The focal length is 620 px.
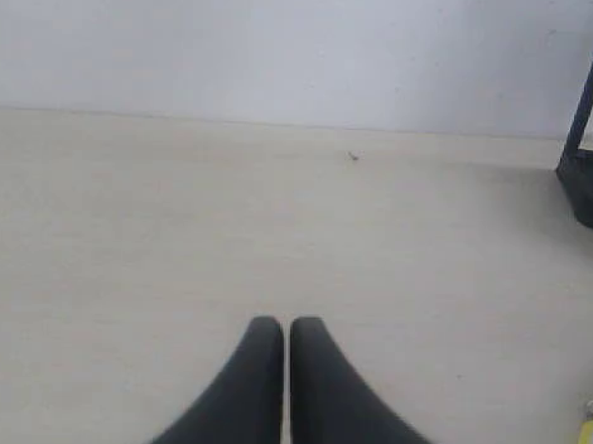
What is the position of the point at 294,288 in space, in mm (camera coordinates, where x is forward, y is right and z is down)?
(445, -1, 48)

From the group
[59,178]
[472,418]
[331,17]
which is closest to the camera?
[472,418]

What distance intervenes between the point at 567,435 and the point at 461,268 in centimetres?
15.6

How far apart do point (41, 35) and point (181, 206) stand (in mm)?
264

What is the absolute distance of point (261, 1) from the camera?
0.622 metres

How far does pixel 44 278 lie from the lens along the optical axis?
438 mm

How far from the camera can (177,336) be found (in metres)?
0.399

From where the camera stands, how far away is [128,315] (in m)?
0.412

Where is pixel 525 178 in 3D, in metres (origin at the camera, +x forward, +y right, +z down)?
(0.615, 0.225, -0.043)

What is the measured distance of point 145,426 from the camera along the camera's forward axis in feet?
1.109

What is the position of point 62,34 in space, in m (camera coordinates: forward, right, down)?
(0.638, -0.239, -0.191)

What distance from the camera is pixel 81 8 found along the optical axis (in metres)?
0.625

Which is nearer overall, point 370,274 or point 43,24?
point 370,274

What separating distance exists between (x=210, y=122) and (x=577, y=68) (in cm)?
39.3

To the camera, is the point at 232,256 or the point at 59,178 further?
the point at 59,178

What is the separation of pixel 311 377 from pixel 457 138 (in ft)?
2.095

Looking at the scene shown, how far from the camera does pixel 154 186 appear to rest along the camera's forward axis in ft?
1.823

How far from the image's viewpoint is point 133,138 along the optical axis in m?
0.638

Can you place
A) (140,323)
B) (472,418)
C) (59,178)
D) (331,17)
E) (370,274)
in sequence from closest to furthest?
(472,418)
(140,323)
(370,274)
(59,178)
(331,17)

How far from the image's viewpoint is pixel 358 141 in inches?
26.13

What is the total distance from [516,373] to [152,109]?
0.470 m

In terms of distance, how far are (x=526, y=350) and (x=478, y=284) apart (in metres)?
0.069

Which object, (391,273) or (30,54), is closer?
(391,273)
